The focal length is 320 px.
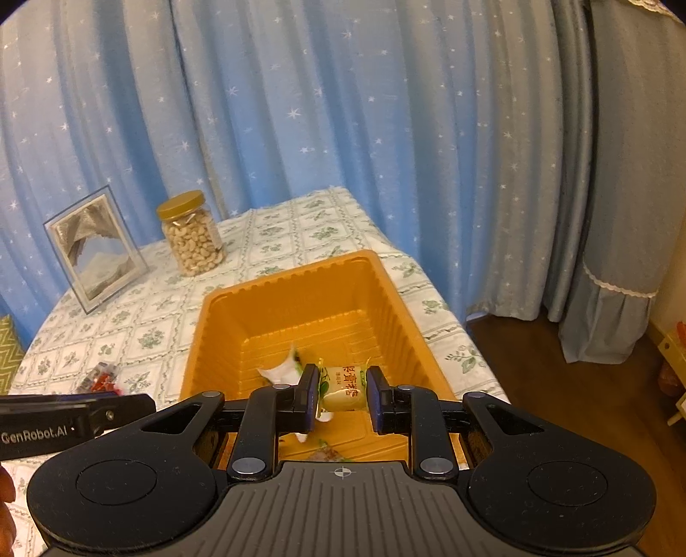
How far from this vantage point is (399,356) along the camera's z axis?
0.910 feet

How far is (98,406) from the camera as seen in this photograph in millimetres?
123

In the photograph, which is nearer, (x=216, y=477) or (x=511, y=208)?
(x=216, y=477)

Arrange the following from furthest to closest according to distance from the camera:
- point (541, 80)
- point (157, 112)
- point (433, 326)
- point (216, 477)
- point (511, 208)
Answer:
point (511, 208)
point (541, 80)
point (157, 112)
point (433, 326)
point (216, 477)

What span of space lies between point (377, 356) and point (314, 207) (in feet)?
1.53

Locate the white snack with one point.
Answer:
(280,372)

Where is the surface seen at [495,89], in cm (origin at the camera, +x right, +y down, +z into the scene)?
(48.3, -65.1, 76.9)

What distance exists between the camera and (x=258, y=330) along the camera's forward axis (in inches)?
15.33

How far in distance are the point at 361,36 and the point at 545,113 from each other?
63.1 centimetres

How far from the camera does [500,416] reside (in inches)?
3.01

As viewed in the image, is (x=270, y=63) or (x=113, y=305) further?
(x=270, y=63)

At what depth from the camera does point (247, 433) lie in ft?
0.22

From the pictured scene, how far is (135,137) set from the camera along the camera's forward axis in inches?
26.65

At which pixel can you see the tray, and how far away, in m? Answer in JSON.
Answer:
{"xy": [275, 285], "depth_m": 0.373}

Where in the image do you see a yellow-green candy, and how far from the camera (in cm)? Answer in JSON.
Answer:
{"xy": [343, 388], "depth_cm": 13.0}

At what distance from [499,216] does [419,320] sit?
93.4cm

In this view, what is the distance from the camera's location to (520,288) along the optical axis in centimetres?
121.2

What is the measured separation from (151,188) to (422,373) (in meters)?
0.89

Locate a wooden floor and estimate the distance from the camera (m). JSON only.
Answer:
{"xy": [579, 385], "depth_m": 0.975}

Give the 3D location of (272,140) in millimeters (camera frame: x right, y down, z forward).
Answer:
(-182, -414, 766)

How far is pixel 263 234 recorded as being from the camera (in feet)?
2.11
